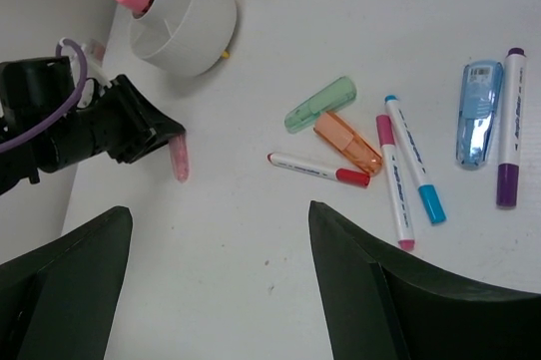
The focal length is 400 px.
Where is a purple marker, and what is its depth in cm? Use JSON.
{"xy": [516, 59], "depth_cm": 29.8}
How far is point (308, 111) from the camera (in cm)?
42.3
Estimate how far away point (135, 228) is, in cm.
61.2
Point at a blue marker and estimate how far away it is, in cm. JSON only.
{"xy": [427, 192], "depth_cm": 32.0}
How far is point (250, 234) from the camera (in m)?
0.449
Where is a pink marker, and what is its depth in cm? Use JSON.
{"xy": [383, 123], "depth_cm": 36.2}
